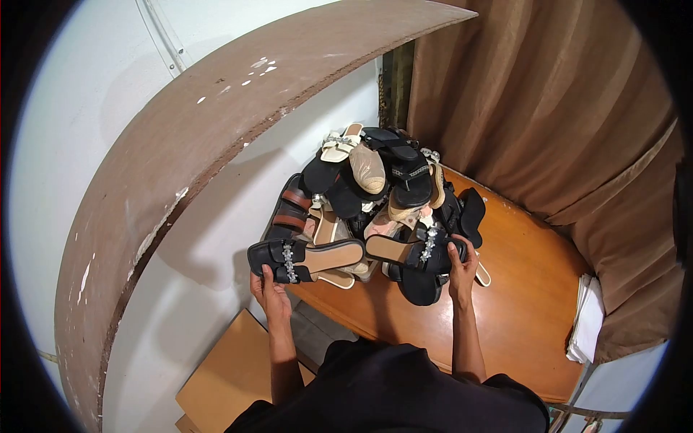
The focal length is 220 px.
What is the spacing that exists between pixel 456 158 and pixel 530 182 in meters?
0.341

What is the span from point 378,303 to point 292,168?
1.730 feet

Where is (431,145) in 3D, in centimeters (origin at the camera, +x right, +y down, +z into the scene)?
(36.4, -31.3, 93.6)

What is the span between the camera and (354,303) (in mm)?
723

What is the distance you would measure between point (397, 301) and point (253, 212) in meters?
0.549

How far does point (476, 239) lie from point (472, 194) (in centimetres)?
19.2

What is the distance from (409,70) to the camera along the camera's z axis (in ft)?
2.066

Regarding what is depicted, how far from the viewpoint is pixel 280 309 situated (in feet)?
1.345

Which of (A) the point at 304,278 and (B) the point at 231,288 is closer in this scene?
(A) the point at 304,278

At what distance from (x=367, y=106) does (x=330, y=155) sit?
298 mm

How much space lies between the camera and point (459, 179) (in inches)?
34.64

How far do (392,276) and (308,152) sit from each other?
1.620 feet

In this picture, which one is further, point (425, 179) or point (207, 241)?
point (425, 179)

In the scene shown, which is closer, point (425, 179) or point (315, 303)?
point (425, 179)

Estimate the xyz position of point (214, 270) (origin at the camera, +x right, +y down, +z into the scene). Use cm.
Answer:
(-41.1, 16.9, 55.7)

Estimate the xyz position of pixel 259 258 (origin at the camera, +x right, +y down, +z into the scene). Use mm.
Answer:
(-189, 91, 421)

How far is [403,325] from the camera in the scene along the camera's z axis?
679mm

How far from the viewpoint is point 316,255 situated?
0.453 metres

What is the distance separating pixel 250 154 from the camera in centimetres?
48.3

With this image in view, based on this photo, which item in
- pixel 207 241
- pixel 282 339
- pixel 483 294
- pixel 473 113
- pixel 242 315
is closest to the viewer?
pixel 282 339

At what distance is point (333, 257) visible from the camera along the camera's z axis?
0.465m

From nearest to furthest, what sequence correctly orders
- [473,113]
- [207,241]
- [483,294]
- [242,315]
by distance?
1. [207,241]
2. [473,113]
3. [483,294]
4. [242,315]

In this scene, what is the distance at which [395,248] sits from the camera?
1.676 ft
